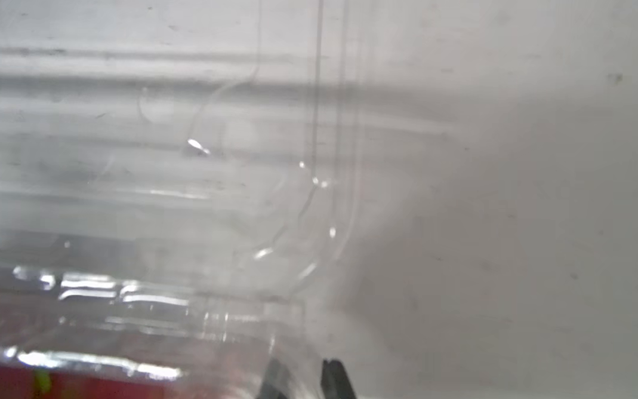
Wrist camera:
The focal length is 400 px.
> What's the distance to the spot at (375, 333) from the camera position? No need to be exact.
13 centimeters
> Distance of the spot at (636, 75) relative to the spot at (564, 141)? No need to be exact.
3 centimeters
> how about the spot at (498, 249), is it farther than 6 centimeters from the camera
yep
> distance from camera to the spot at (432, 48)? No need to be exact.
12 centimeters
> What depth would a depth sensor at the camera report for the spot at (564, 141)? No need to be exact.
12 centimeters
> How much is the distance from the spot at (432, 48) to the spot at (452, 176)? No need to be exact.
4 centimeters
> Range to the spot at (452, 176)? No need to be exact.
12 centimeters
